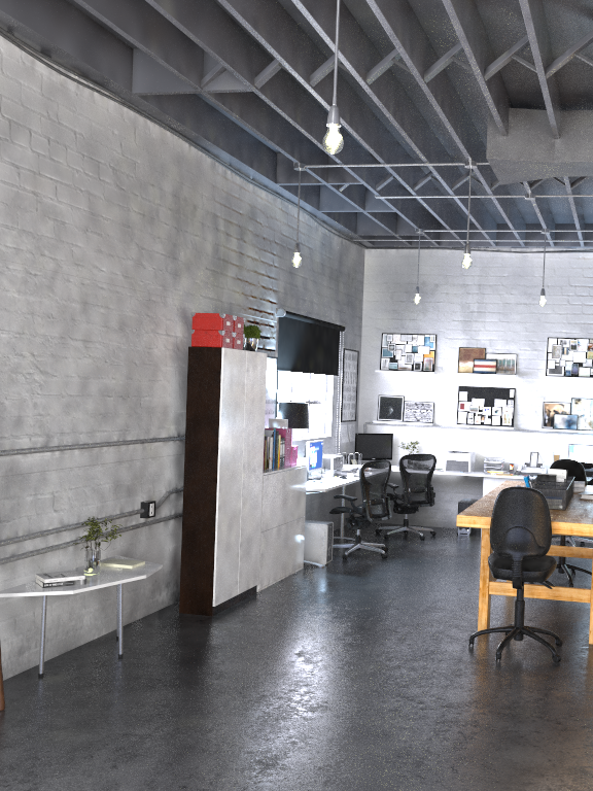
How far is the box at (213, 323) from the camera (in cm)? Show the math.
Edge pixels: (192, 321), (233, 322)
True size ~ 32.2 cm
Size in the image = sqrt((233 - 192)**2 + (322 - 321)**2) = 41 px
Focal length ~ 910 px
Distance = focal length * true size / size in the image = 910 * 32.2 / 41 = 714.7 cm
